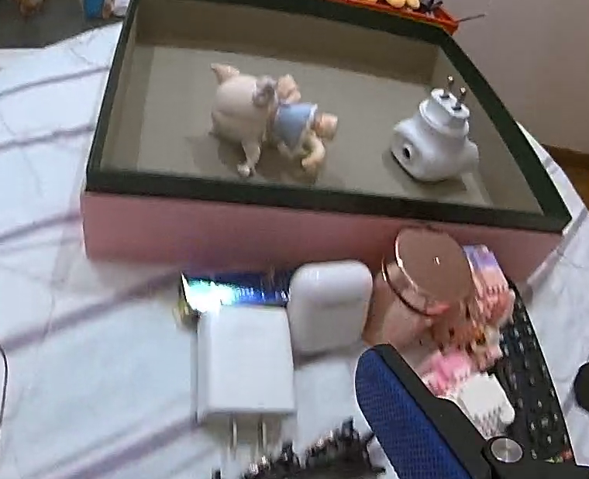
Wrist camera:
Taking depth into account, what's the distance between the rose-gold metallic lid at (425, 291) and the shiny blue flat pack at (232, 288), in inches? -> Around 4 inches.
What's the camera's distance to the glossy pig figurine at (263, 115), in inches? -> Around 11 inches.
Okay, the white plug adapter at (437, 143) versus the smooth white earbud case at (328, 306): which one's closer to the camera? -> The smooth white earbud case.
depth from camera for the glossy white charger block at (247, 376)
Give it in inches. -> Around 8 inches.
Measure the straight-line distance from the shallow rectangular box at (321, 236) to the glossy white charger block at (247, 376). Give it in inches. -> Around 3 inches.
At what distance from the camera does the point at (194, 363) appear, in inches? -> Around 8 inches.
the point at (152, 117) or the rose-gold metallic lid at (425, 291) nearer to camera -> The rose-gold metallic lid at (425, 291).
